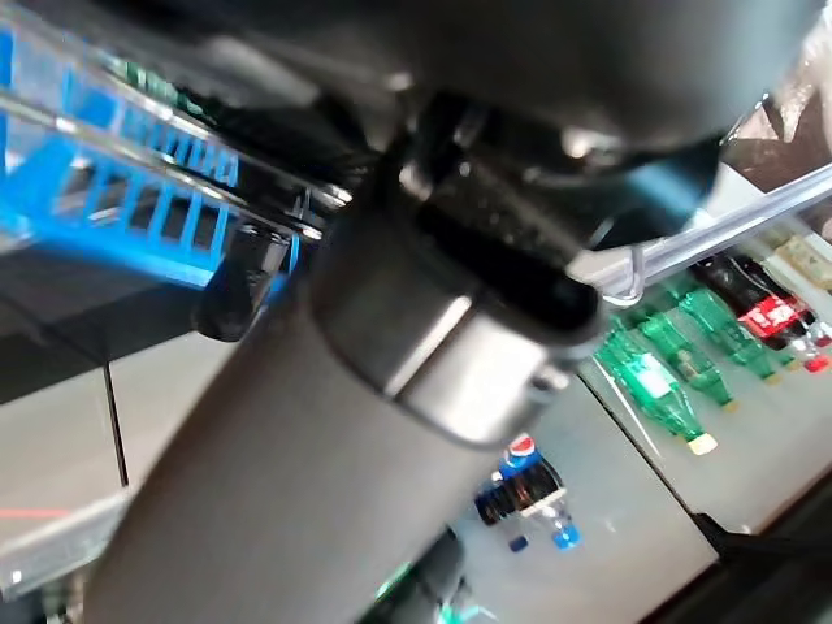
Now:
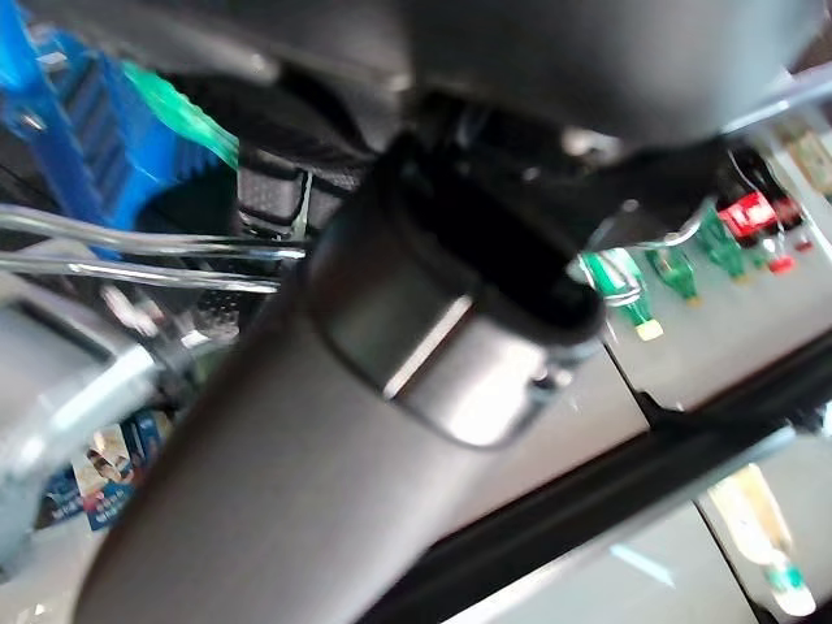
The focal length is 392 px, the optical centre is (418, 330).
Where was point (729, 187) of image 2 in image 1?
[741, 291]
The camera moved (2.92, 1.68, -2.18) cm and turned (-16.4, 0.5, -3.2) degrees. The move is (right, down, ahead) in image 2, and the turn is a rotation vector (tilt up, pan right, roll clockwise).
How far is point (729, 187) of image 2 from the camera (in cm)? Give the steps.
Match in image 1: (741, 291)
Lens distortion: small
Corrected for the turn = (741, 291) rotated by (16.4, -0.5, 3.2) degrees = (761, 192)
Shift in x = 761 - 729 = 32 px
Pixels from centre = 761 - 418 = 343 px
Depth = (focal length * move right - pixels from centre * move ahead) / shift = (392 * 2.92 - 343 * (-2.18)) / 32 = (1144.64 - (-747.74)) / 32 = 1892.38 / 32 = 59.1 cm
